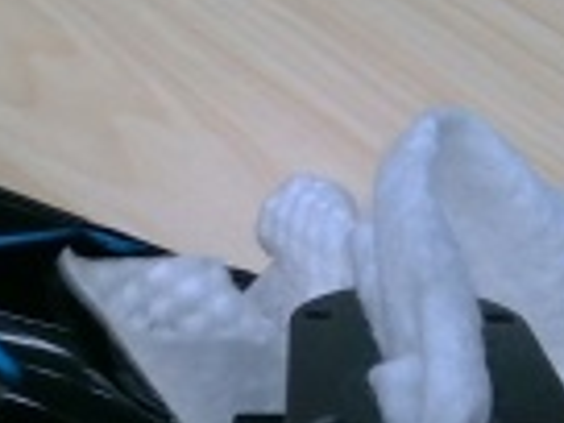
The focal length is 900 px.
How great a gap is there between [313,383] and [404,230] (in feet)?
0.071

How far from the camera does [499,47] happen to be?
0.267 meters

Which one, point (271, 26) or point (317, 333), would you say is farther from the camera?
point (271, 26)

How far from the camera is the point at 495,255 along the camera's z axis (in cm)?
11.9

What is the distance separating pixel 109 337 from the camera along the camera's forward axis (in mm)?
134

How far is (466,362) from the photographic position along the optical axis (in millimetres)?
87

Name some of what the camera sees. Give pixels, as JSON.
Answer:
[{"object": "bunched white wipe", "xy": [470, 246]}]

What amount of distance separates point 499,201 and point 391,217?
2.4cm

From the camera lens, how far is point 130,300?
0.130 m

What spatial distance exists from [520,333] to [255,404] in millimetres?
35

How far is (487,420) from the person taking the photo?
8.1 centimetres

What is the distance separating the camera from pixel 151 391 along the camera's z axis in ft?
0.416

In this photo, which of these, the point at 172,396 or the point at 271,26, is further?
the point at 271,26

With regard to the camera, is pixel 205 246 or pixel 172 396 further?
pixel 205 246

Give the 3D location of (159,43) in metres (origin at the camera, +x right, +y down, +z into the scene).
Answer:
(-0.035, -0.048, 0.266)

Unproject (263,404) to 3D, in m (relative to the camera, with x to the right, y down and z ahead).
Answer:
(-0.002, 0.024, 0.110)

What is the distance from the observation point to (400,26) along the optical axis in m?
0.273

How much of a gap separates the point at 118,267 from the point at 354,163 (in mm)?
108
